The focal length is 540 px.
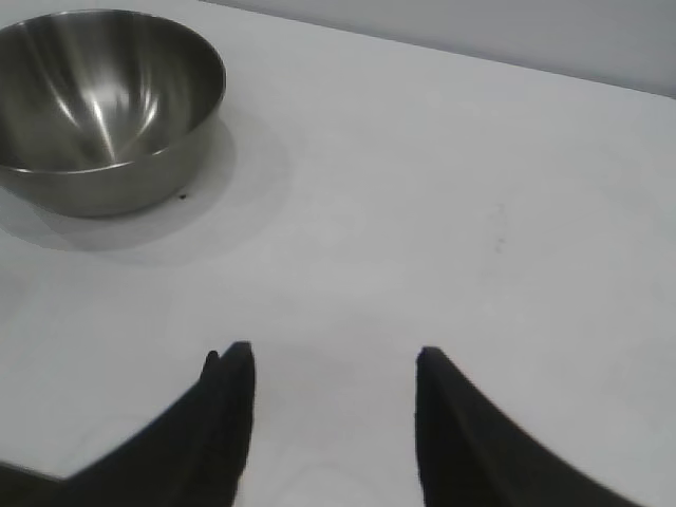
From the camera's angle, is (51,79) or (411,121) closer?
(51,79)

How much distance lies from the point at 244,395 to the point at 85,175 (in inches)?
9.76

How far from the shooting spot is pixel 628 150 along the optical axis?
0.471 metres

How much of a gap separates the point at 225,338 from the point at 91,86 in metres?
0.238

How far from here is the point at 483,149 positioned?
45.8 centimetres

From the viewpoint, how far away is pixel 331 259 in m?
0.371

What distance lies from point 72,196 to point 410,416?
0.779 ft

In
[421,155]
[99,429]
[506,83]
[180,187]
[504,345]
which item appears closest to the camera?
[99,429]

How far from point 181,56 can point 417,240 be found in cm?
22.3

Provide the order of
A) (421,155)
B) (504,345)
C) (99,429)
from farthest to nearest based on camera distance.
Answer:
(421,155), (504,345), (99,429)

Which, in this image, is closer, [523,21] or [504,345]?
[504,345]

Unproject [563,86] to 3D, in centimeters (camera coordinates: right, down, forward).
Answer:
(21.4, -15.1, 52.8)

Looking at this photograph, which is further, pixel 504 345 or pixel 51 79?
pixel 51 79

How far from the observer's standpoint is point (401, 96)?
0.498m

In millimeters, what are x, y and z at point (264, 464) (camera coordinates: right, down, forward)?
(-40, 115, 282)

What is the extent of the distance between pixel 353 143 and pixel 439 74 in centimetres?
13.8

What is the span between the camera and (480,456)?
7.9 cm

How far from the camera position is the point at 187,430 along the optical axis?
83mm

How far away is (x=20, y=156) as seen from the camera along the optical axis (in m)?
0.382

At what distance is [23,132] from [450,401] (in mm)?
399

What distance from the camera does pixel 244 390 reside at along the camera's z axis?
107 millimetres

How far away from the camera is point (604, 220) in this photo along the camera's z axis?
41.3cm

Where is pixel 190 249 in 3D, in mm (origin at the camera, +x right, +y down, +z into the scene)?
(-102, 5, 367)
